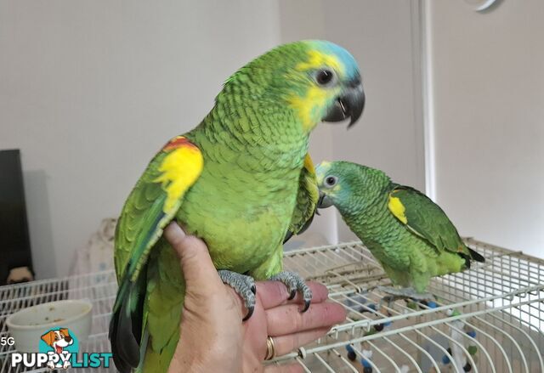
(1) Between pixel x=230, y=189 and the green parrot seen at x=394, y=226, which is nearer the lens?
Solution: pixel x=230, y=189
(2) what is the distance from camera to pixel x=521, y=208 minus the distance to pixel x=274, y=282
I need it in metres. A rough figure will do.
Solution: 0.29 meters
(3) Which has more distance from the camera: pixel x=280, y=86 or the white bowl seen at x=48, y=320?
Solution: the white bowl seen at x=48, y=320
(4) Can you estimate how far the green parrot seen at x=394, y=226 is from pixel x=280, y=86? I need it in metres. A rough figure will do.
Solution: 0.31 meters
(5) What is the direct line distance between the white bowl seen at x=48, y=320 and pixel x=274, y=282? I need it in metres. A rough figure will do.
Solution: 0.27 meters
